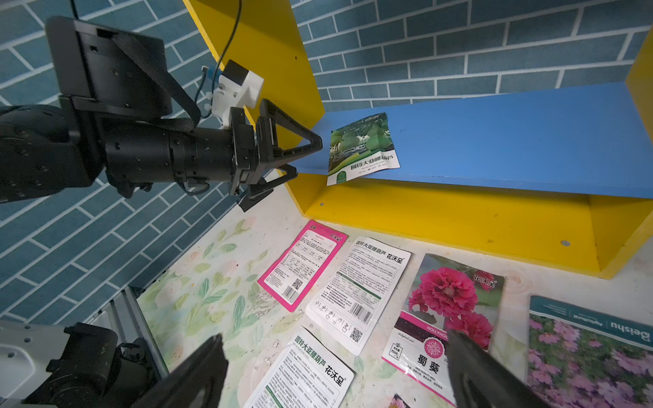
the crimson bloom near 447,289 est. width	75 mm.
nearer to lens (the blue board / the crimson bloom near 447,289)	The blue board.
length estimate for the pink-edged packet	172 mm.
